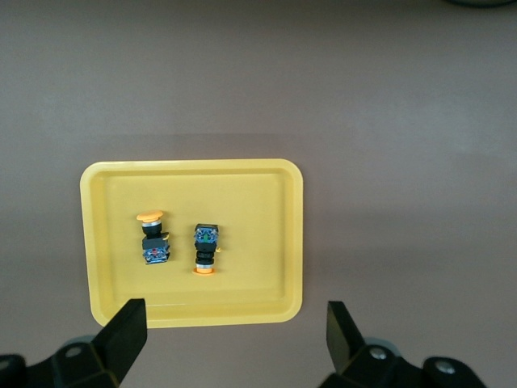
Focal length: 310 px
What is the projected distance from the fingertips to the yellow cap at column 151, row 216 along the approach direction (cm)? about 30.4 cm
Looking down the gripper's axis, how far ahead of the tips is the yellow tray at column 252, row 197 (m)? about 0.346 m
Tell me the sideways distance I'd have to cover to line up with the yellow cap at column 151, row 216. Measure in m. left: 0.149 m
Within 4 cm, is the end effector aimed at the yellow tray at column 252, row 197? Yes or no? yes
